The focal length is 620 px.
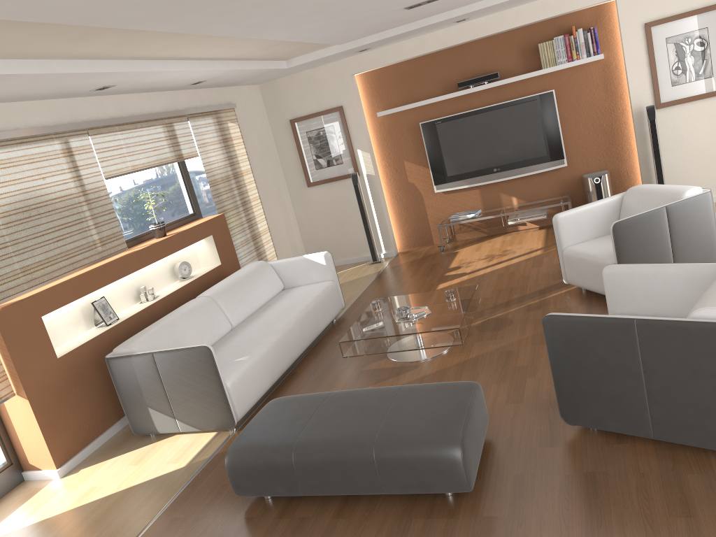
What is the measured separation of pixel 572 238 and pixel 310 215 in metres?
3.96

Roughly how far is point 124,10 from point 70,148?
239 centimetres

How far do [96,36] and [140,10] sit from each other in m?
0.80

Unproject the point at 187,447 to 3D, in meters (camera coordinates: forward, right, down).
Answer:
(4.16, -1.15, 1.20)

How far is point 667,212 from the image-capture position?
4466 millimetres

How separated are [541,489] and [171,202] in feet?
15.6

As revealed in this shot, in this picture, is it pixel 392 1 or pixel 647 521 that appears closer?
pixel 647 521

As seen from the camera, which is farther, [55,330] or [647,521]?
[55,330]

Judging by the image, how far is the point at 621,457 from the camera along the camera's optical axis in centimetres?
290

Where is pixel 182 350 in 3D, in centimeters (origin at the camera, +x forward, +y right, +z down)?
(406, -115, 54)

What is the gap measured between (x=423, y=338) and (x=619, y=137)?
13.4 ft

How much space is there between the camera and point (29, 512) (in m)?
3.84

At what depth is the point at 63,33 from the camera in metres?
3.25

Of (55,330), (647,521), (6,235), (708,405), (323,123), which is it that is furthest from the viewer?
(323,123)

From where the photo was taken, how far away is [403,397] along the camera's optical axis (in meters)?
3.27

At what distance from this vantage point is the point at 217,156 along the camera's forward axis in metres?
6.73

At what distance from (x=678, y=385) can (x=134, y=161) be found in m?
4.61

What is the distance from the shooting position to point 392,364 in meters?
4.63

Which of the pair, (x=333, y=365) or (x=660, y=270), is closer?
(x=660, y=270)

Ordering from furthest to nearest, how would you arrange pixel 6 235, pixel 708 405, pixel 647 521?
pixel 6 235
pixel 708 405
pixel 647 521

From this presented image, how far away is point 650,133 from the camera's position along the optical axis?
6475 millimetres

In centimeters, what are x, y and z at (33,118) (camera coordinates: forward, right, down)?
(458, -239, -111)

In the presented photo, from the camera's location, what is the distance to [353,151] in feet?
25.5
